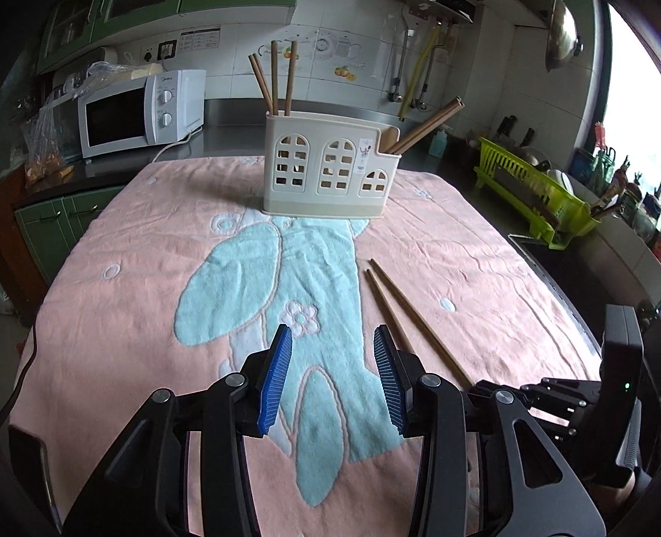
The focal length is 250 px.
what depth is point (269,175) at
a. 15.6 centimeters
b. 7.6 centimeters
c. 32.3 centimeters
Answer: c.
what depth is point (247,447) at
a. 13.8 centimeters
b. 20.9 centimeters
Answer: a.
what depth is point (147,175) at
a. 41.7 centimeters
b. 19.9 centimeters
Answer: a.
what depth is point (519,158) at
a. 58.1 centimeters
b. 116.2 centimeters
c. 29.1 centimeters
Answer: a.
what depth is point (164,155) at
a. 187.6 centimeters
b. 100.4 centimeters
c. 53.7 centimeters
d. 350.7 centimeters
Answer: c.
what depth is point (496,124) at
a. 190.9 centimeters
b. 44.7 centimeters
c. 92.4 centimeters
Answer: c.
